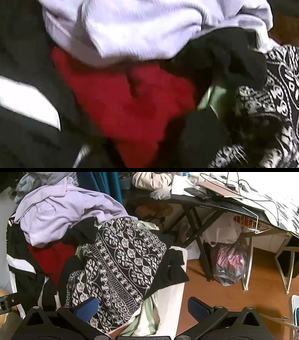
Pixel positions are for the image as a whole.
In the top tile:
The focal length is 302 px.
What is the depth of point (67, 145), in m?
0.44
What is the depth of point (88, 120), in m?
0.41
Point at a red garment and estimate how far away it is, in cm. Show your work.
Position in the image: (130, 102)
Opposite edges: (90, 118), (162, 68)
Span in the image = sqrt((162 - 90)^2 + (118 - 68)^2) = 88 px
True span: about 12.8 cm
Depth = focal length * true span / span in the image = 302 * 12.8 / 88 = 43.9 cm
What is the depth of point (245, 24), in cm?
46.5
